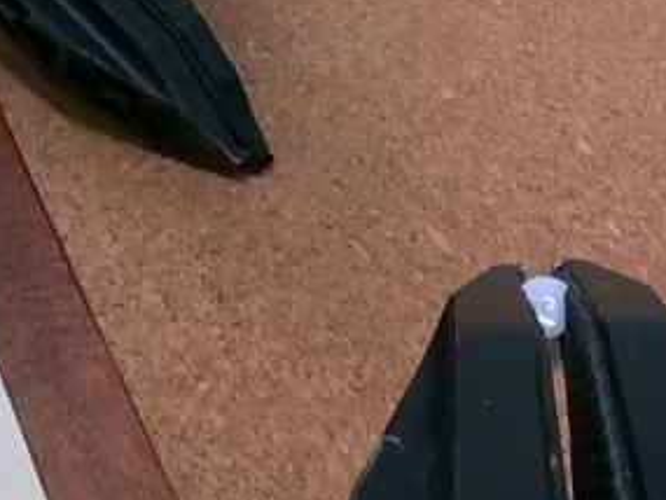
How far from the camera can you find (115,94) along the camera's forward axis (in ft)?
0.642

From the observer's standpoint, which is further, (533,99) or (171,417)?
(533,99)

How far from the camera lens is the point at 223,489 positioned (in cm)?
15.7

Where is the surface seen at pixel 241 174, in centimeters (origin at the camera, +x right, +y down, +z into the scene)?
(-1.9, -1.6, 19.8)

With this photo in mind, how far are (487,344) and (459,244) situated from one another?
0.118 meters

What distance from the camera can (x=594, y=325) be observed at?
0.081m

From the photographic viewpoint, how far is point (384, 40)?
0.230 meters

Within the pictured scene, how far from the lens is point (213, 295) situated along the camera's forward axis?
18.0cm

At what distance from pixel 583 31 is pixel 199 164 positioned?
0.112m

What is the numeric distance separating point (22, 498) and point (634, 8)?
0.197 m

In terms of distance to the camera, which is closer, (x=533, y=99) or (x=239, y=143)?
(x=239, y=143)

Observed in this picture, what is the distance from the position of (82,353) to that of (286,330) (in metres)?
0.036

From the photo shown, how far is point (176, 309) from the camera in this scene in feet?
0.582

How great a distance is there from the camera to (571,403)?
8.1cm

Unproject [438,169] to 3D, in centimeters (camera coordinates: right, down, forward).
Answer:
(2.4, -1.8, 20.5)

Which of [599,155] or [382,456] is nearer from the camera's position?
[382,456]

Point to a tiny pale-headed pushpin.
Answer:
(545,302)

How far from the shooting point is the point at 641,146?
21.6 centimetres
